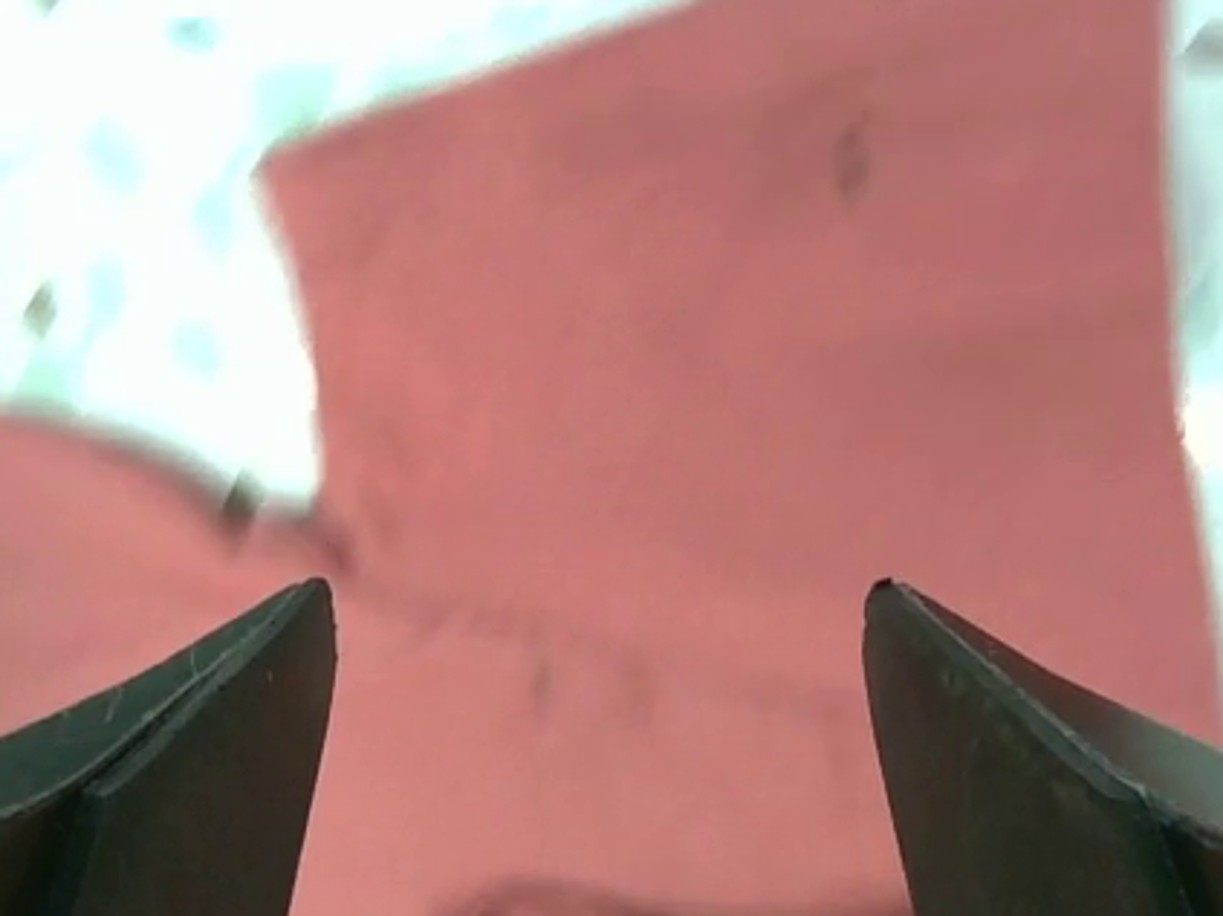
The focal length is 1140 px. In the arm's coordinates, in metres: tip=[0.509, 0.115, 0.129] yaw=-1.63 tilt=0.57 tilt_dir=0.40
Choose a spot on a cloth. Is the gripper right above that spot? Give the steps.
Cloth: pixel (741, 310)
Where the gripper would land: (742, 380)
Gap right in the image ≈ -0.001 m
Gap up in the image ≈ 0.016 m
Image right, in the arm's axes = (cos(yaw), sin(yaw)) = (cos(-1.63), sin(-1.63)) = (-0.059, -0.998)
Image up, in the arm's axes = (-sin(yaw), cos(yaw)) = (0.998, -0.059)
Move = gap right * image right + gap up * image up = -0.001 * (-0.059, -0.998) + 0.016 * (0.998, -0.059) = (0.016, 0.000) m
Goal = tip + move = (0.509, 0.115) + (0.016, 0.000) = (0.525, 0.115) m
Distance to move = sqrt(0.016^2 + 0.000^2) = 0.016 m
Lined up (within 0.02 m)? 0.016 < 0.02, so yes
